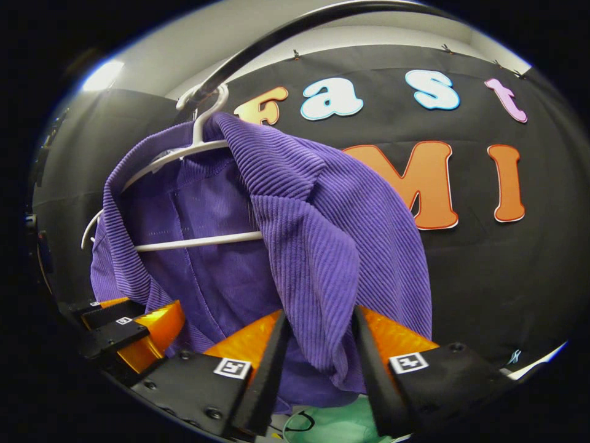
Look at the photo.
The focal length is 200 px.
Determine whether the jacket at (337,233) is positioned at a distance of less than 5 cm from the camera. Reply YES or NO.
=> NO
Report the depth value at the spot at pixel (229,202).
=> Maybe 17.8 cm.
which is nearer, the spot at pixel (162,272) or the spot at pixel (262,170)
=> The spot at pixel (262,170), it seems.
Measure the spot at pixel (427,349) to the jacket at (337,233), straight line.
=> 9.2 cm or so.
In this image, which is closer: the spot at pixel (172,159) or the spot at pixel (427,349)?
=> The spot at pixel (427,349) sits closer.
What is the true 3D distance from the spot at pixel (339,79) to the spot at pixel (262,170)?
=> Roughly 81.3 cm in a straight line.
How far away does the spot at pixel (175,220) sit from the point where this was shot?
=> Close to 20.2 cm.
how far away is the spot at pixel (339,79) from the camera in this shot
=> The spot at pixel (339,79) sits about 59.8 cm away.
